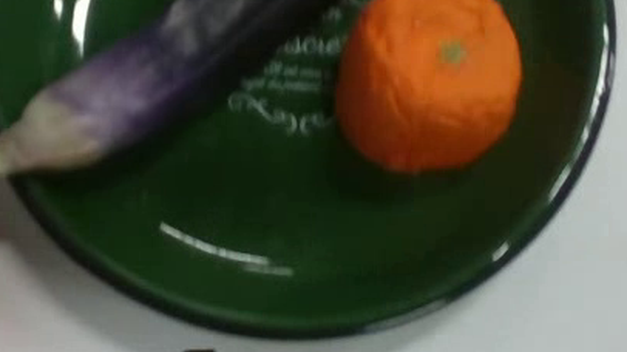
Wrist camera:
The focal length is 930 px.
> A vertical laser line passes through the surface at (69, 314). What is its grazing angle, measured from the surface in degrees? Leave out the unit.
90
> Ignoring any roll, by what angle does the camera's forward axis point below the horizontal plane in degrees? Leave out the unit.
76
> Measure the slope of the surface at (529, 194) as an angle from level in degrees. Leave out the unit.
49
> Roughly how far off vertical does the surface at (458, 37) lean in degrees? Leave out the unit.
86
